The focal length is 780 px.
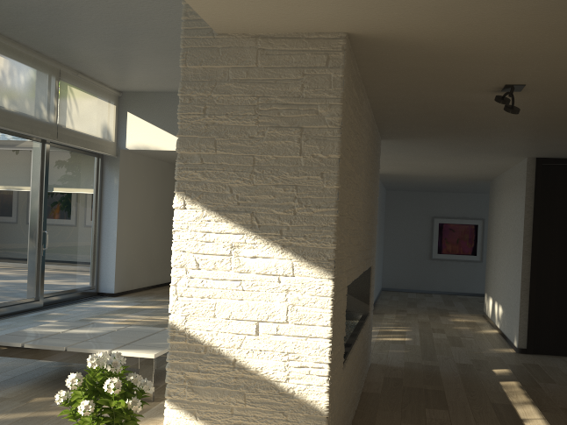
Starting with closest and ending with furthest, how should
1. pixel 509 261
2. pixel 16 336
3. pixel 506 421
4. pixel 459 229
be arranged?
pixel 506 421 → pixel 16 336 → pixel 509 261 → pixel 459 229

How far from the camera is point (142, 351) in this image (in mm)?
4974

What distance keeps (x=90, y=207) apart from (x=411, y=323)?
15.8 ft

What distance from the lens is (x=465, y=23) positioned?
9.82ft

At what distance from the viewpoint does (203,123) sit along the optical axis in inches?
129

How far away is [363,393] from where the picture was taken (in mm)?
5519

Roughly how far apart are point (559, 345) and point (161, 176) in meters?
7.63

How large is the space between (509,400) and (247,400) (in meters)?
2.98

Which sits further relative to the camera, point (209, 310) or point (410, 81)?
point (410, 81)

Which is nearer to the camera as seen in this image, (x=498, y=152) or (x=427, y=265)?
(x=498, y=152)

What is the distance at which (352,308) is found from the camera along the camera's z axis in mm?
6362

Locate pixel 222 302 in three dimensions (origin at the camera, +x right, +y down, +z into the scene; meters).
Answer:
(-0.26, 0.38, 3.24)

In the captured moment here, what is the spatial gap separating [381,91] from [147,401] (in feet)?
7.88

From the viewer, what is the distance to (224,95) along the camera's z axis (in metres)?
3.25

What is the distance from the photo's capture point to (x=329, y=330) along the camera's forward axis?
316cm

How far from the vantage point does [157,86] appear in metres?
10.9

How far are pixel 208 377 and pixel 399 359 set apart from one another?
4138mm

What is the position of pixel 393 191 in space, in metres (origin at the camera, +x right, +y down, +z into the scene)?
(2.13, -0.40, 15.27)

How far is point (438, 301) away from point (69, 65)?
730cm

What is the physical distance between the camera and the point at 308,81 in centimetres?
320

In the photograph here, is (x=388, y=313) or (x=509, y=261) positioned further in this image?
(x=388, y=313)

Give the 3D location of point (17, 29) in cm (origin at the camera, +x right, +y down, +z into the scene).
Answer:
(-271, -187, 784)

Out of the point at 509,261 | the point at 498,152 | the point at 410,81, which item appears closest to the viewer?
the point at 410,81
